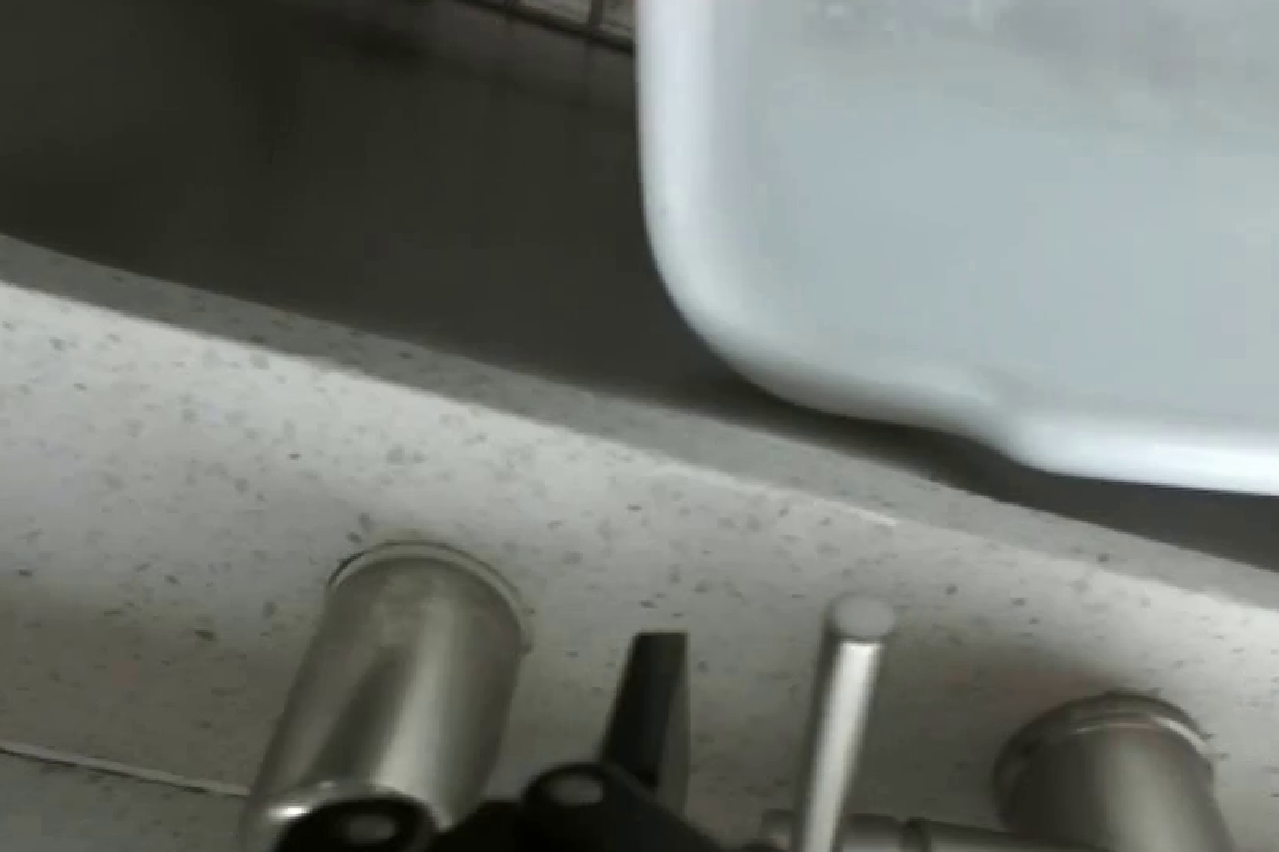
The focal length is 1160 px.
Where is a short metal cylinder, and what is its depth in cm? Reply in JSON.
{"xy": [392, 718], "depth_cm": 21.6}
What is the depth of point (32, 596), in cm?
25.5
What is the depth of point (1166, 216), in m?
0.334
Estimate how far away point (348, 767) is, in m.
0.206
